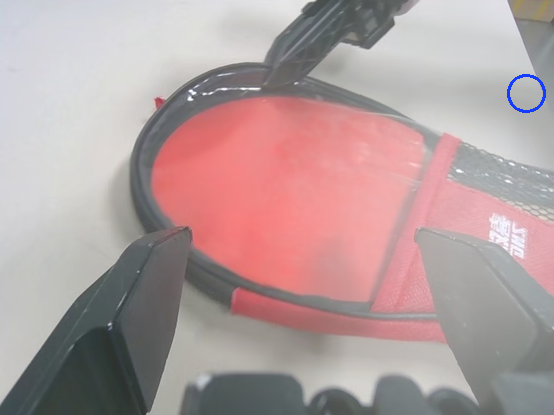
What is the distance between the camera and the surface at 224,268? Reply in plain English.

The distance from the camera to the surface at 224,268 is 5.5 in.

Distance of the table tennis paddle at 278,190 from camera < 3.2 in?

no

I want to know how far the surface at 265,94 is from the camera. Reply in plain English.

The estimated depth of the surface at 265,94 from the camera is 8.7 in.

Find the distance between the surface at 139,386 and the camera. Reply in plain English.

The surface at 139,386 is at a depth of 2.6 in.

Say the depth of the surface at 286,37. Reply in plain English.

The surface at 286,37 has a depth from the camera of 8.3 in.

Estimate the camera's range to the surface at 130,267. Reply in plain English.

The surface at 130,267 is at a depth of 2.7 in.

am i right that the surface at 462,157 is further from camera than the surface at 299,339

yes

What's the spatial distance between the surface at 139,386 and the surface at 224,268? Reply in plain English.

Measured point to point, the surface at 139,386 and the surface at 224,268 are 3.0 in apart.

